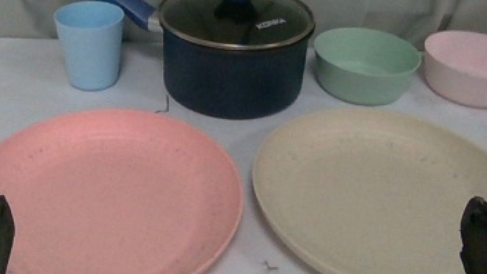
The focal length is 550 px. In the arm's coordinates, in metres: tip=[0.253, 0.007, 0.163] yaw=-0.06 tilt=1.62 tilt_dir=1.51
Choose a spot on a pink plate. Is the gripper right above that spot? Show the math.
Pink plate: pixel (125, 198)
Where the gripper would land: below the image
Error right in the image ≈ -0.041 m
Error up in the image ≈ 0.292 m
Image right, in the arm's axes = (cos(yaw), sin(yaw)) = (cos(-0.06), sin(-0.06)) = (0.998, -0.060)
Image up, in the arm's axes = (-sin(yaw), cos(yaw)) = (0.060, 0.998)
Move = error right * image right + error up * image up = -0.041 * (0.998, -0.060) + 0.292 * (0.060, 0.998) = (-0.023, 0.294) m
New position = tip + move = (0.253, 0.007) + (-0.023, 0.294) = (0.230, 0.301) m
Distance to move = sqrt((-0.023)^2 + 0.294^2) = 0.295 m
Lined up (within 0.02 m)? 0.295 >= 0.02, so no
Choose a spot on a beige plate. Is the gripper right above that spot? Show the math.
Beige plate: pixel (364, 191)
Where the gripper would land: below the image
Error right in the image ≈ 0.167 m
Error up in the image ≈ 0.303 m
Image right, in the arm's axes = (cos(yaw), sin(yaw)) = (cos(-0.06), sin(-0.06)) = (0.998, -0.060)
Image up, in the arm's axes = (-sin(yaw), cos(yaw)) = (0.060, 0.998)
Move = error right * image right + error up * image up = 0.167 * (0.998, -0.060) + 0.303 * (0.060, 0.998) = (0.185, 0.292) m
New position = tip + move = (0.253, 0.007) + (0.185, 0.292) = (0.438, 0.299) m
Distance to move = sqrt(0.185^2 + 0.292^2) = 0.346 m
Lined up (within 0.02 m)? 0.346 >= 0.02, so no
